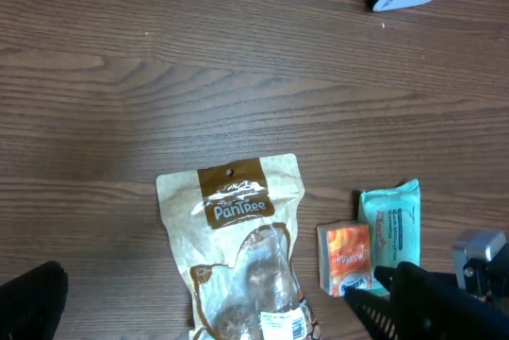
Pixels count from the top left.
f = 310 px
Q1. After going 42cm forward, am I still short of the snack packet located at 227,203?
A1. Nope.

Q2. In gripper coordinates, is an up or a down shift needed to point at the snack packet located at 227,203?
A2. Down.

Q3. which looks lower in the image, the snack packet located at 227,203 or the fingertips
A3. The fingertips.

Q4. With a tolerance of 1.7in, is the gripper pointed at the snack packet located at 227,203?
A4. Nope.

